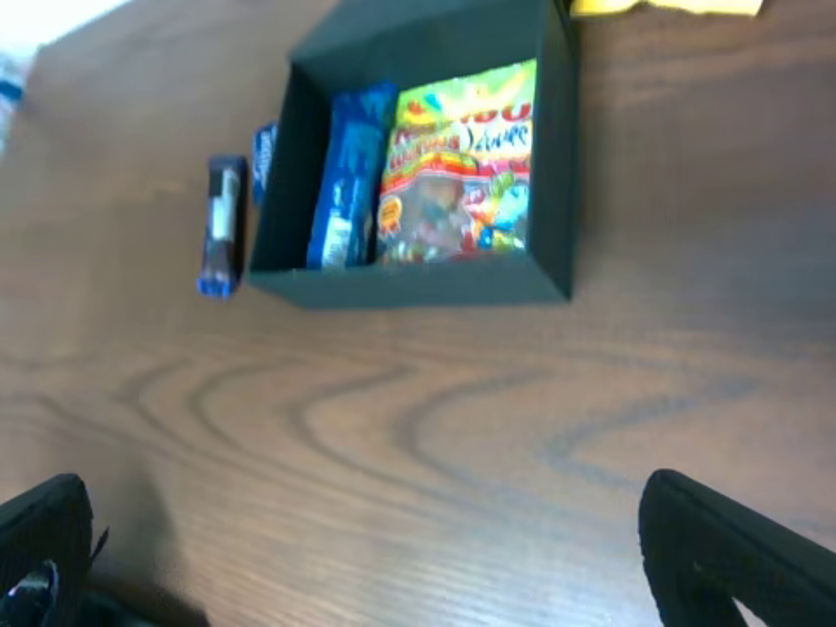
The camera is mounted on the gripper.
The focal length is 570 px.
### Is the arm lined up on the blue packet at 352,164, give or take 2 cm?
Yes.

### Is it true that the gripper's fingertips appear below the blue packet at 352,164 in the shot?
Yes.

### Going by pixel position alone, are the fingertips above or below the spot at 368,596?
Above.

